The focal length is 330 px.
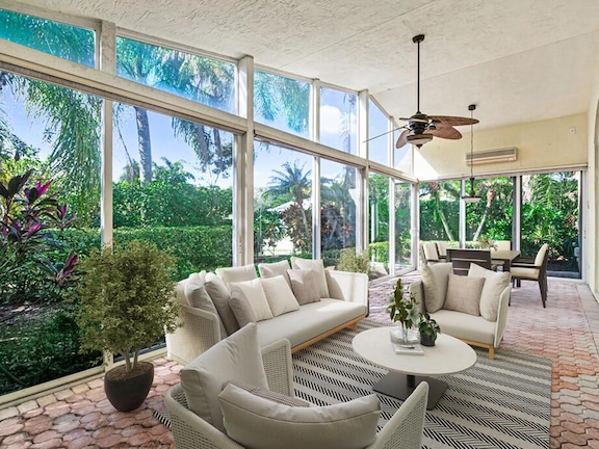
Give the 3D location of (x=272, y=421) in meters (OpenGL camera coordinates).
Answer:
(-0.08, -0.63, -1.07)

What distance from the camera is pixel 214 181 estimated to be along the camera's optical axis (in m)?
4.13

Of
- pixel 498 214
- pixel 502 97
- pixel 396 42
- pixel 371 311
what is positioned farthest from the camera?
pixel 498 214

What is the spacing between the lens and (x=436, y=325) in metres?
2.61

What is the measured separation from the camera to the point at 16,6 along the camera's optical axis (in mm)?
2713

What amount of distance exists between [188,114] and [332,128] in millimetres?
2911

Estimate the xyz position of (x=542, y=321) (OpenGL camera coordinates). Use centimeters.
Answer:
(326, -130, -438)

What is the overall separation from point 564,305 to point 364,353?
4.65 meters

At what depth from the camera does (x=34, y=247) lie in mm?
2668

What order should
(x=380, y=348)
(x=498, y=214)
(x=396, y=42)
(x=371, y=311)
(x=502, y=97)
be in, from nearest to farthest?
(x=380, y=348) < (x=396, y=42) < (x=371, y=311) < (x=502, y=97) < (x=498, y=214)

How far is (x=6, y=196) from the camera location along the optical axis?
246 centimetres

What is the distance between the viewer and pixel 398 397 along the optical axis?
2.52m

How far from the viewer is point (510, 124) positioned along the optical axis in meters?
7.58

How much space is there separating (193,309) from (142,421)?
0.84 metres

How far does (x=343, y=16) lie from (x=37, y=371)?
14.3 ft

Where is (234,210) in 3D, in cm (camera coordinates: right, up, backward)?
(-83, 18, -436)

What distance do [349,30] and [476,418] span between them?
13.2 ft

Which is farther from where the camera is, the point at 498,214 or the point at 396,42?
the point at 498,214

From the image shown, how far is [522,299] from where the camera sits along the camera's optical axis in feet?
18.1

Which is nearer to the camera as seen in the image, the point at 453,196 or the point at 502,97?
the point at 502,97

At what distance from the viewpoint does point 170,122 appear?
12.1 ft

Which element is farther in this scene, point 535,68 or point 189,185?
point 535,68

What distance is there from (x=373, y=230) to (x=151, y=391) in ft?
17.6
